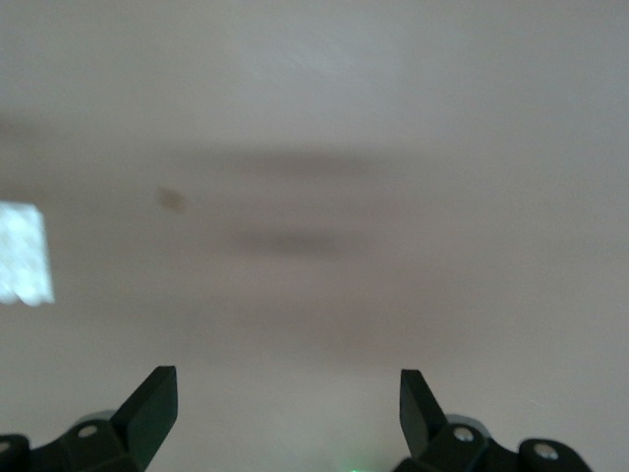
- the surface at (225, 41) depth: 419 millimetres
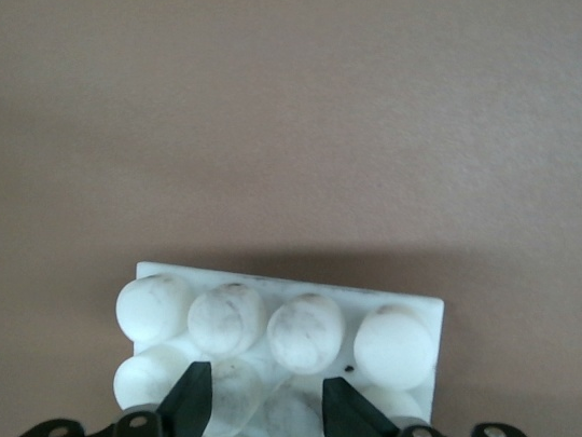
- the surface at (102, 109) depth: 190 millimetres
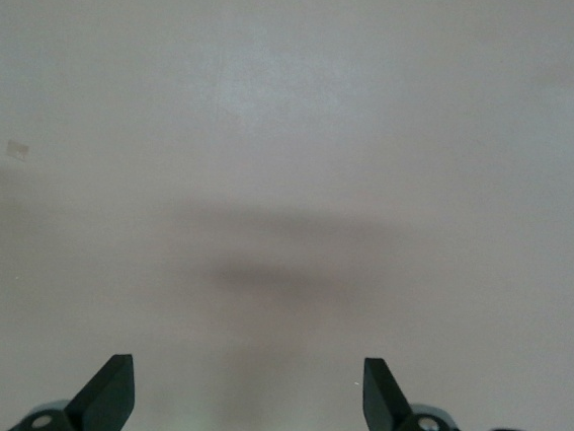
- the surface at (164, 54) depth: 529 millimetres
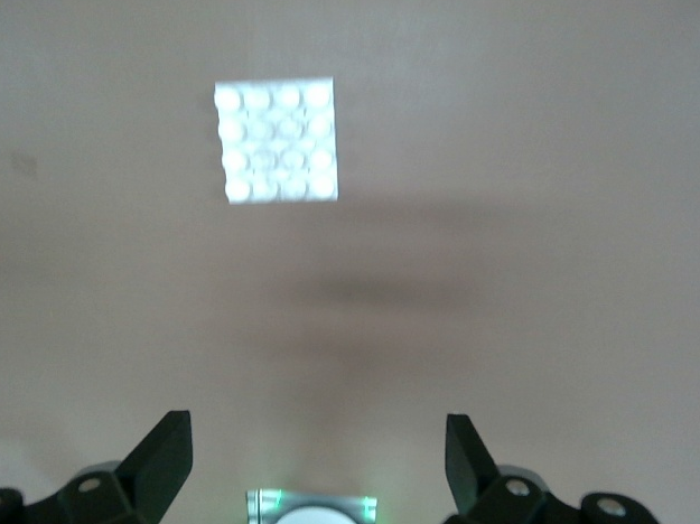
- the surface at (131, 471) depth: 114 millimetres
